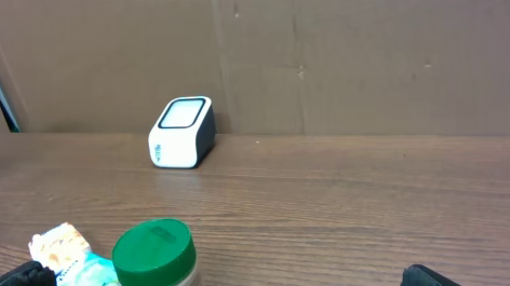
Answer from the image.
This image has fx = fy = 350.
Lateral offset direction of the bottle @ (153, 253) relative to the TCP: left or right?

left

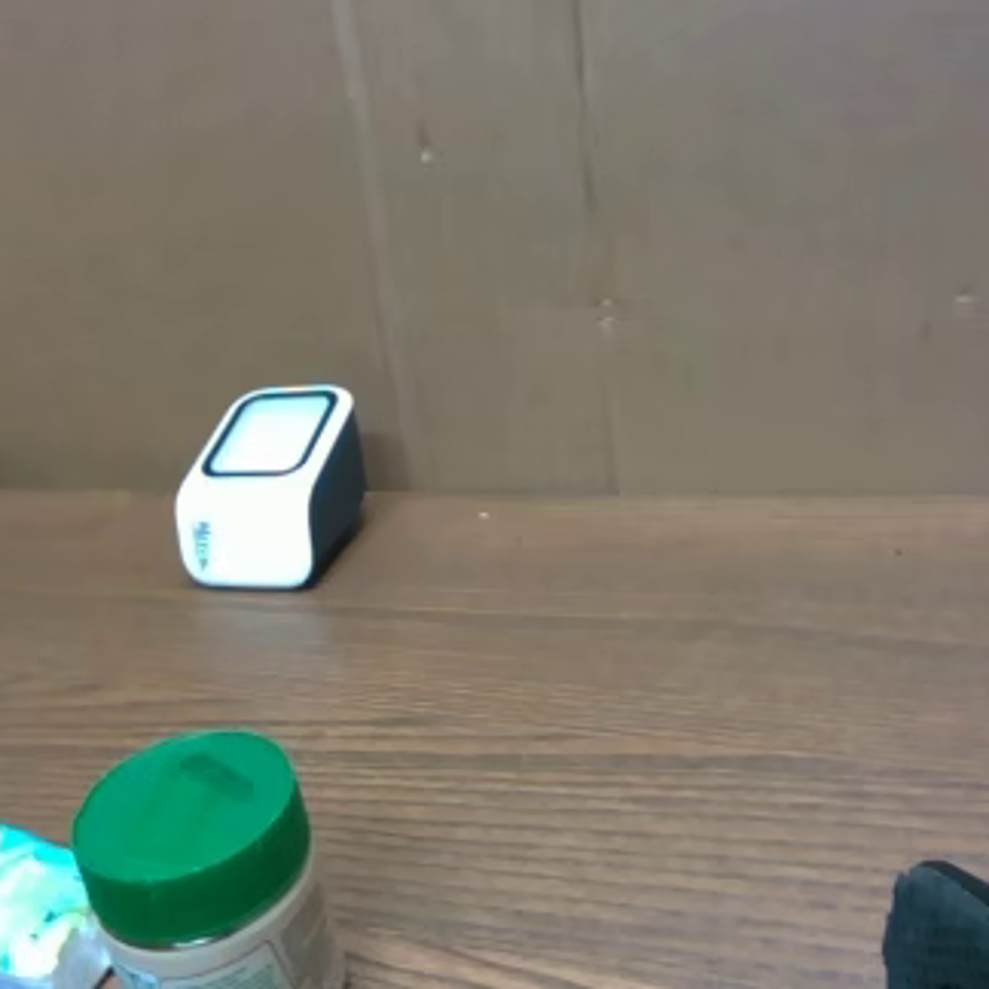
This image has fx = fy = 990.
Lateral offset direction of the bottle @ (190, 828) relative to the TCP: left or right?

left

